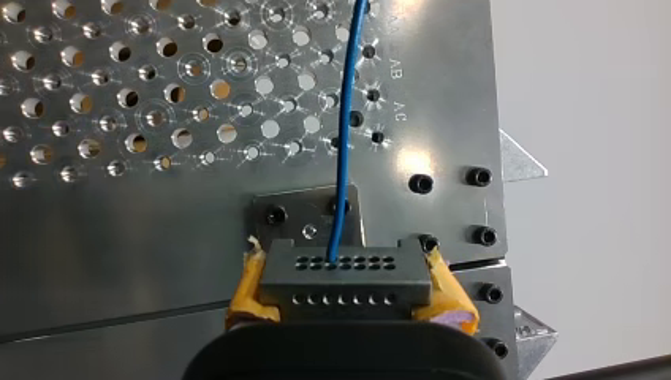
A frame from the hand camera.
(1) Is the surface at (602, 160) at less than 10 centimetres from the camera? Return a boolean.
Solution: false
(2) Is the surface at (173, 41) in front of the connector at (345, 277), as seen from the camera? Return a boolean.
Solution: false
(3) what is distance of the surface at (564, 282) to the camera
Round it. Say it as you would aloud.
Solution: twenty-nine centimetres
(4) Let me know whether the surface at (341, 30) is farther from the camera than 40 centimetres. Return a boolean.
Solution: false
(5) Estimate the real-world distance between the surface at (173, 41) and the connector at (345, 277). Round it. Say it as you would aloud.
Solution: fifteen centimetres
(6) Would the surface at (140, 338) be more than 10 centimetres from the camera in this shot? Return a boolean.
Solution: true
